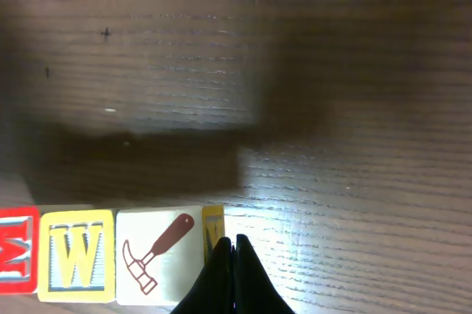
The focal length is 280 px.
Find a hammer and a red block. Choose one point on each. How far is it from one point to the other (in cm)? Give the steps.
Hammer: at (182, 223), depth: about 8.6 cm
Red block: at (7, 226), depth: about 9.4 cm
Gap across the image: about 6.0 cm
Depth gap = 9.4 - 8.6 = 0.8 cm
Distance = sqrt(gap across the image^2 + depth gap^2) = sqrt(6.0^2 + 0.8^2) = 6.1 cm
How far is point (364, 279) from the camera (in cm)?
13.3
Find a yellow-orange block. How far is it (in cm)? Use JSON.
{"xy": [77, 242], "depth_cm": 8.9}
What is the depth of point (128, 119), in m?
0.137
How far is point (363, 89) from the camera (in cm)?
11.6
